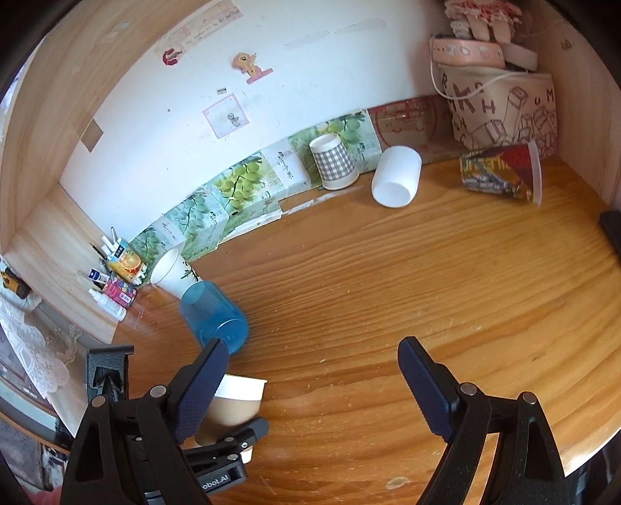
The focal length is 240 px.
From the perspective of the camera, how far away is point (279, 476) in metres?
0.165

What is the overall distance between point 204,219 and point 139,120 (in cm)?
29.7

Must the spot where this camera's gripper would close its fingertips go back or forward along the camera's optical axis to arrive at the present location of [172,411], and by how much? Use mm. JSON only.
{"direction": "back", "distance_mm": 68}

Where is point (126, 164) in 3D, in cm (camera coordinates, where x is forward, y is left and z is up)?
(38.5, 43.6, 25.5)

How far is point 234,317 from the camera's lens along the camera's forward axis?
0.835ft

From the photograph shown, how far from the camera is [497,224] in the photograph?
223mm

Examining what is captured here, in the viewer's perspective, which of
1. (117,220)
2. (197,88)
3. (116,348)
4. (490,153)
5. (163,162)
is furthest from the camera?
(117,220)

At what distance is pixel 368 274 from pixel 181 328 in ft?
1.035

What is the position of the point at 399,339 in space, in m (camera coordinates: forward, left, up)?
(0.207, -0.079, -0.060)

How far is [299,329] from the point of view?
0.857 feet

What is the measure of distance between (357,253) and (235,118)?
1.089 ft

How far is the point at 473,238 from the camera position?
229 millimetres

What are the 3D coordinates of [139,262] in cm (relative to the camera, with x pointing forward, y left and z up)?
(54.9, 49.9, 3.4)

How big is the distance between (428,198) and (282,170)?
0.942 ft

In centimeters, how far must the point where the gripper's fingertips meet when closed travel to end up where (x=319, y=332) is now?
12.2

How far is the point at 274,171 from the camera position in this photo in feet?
1.467

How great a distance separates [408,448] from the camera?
0.473ft

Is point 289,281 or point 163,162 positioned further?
point 163,162

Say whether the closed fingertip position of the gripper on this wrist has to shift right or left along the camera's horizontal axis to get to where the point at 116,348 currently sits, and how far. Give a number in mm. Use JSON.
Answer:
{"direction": "left", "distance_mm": 109}

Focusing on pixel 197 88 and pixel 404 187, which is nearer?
pixel 404 187

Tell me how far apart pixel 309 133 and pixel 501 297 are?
39.3 centimetres

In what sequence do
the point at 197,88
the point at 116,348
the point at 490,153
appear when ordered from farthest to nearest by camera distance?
the point at 197,88 > the point at 490,153 > the point at 116,348

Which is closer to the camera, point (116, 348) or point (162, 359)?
point (116, 348)

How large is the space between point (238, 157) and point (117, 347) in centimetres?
42.3

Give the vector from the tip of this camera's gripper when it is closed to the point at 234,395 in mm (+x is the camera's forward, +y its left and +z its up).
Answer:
(37, 65, -60)

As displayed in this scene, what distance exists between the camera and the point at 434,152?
0.353 metres

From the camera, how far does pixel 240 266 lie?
0.382m
